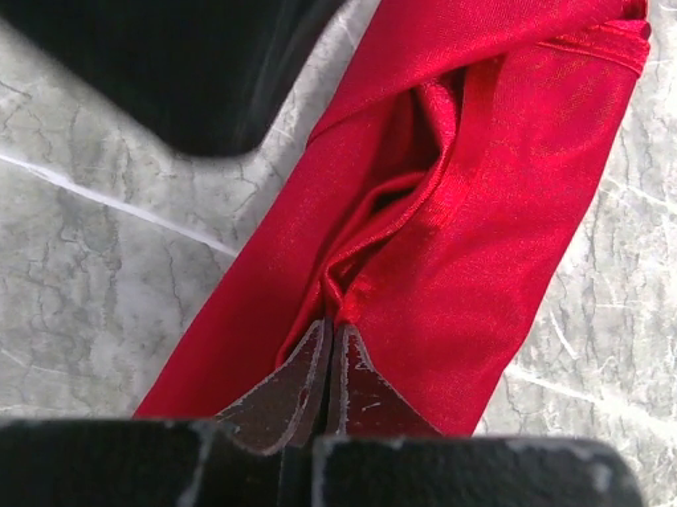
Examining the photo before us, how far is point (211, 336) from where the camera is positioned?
14.5cm

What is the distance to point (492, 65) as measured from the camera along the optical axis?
0.148 metres

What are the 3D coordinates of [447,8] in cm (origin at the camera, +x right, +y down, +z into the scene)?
(2.9, -6.6, 14.0)

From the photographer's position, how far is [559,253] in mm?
157

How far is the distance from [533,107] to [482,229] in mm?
38

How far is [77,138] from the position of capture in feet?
0.462

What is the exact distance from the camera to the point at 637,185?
0.594ft

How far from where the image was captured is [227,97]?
7.0cm

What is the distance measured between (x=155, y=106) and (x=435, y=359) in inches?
4.46

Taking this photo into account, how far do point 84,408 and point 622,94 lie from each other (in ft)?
0.586

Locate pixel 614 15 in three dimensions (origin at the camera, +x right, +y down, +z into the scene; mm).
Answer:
(81, -70, 151)

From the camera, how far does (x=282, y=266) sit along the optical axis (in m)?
0.146

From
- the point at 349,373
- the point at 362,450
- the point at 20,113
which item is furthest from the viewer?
the point at 20,113

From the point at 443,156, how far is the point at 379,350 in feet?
0.191

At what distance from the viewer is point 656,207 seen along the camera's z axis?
18.3 cm

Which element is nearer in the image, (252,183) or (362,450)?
(362,450)

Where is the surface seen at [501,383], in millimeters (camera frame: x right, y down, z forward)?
(55, 44, 170)

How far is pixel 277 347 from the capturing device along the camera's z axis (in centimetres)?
14.9

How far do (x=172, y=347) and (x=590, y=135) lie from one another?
0.136m

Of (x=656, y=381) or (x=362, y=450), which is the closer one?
(x=362, y=450)

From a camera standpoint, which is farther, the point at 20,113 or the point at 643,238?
the point at 643,238

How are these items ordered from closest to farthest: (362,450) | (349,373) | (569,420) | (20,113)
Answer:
(362,450)
(349,373)
(20,113)
(569,420)

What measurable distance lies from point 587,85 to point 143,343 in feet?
0.485
